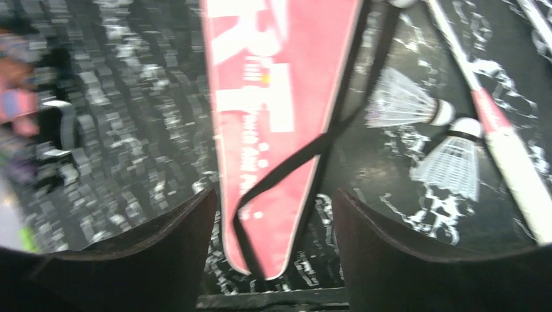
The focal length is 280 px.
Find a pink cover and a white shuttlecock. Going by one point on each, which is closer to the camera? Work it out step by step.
Pink cover: pixel (276, 40), depth ≈ 32.7 cm
White shuttlecock: pixel (447, 170), depth ≈ 29.4 cm
Comparison: 29.4 < 32.7
Answer: white shuttlecock
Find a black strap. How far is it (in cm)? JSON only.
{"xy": [319, 145], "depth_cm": 34.1}
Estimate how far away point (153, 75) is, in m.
0.420
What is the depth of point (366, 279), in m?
0.094
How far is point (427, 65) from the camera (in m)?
0.292
